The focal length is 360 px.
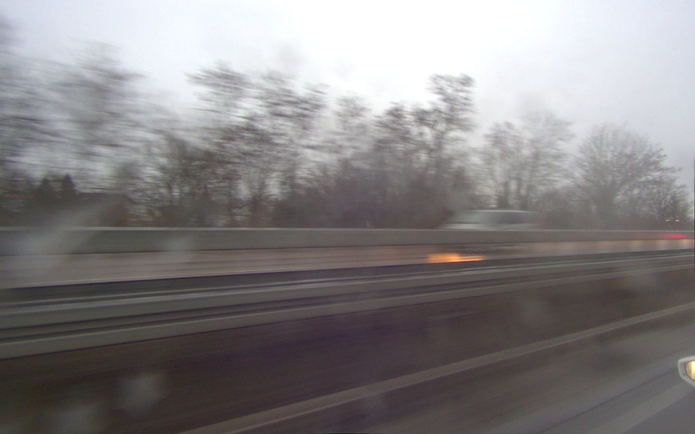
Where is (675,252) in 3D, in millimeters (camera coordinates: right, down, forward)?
(7206, 711, 7880)

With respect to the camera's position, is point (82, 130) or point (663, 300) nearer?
point (663, 300)

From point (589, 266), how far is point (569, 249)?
124 cm

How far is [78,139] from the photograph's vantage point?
16854mm

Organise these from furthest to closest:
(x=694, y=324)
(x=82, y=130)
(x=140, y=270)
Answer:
(x=82, y=130)
(x=694, y=324)
(x=140, y=270)

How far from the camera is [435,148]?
2905 cm

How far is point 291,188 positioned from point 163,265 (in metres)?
18.8

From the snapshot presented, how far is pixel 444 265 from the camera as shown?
5274mm

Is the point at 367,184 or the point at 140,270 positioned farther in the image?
the point at 367,184

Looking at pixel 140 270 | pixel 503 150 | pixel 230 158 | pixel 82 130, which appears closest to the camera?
pixel 140 270

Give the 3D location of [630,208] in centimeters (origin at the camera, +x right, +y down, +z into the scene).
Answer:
(3647, -134, 4631)

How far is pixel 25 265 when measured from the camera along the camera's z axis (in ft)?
8.12

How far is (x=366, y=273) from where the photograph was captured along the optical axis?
14.3 feet

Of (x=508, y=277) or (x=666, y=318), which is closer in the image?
(x=508, y=277)

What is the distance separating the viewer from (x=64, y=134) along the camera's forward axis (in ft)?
49.9

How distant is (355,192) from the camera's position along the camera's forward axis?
2320 centimetres

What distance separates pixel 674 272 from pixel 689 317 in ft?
17.0

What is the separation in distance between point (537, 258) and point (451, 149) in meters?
20.4

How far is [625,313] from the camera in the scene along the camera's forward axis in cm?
548

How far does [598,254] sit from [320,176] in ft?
58.3

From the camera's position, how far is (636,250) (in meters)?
8.58

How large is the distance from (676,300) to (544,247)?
2.78 metres

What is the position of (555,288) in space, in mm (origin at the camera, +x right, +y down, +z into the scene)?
(4033, 1302, 7008)
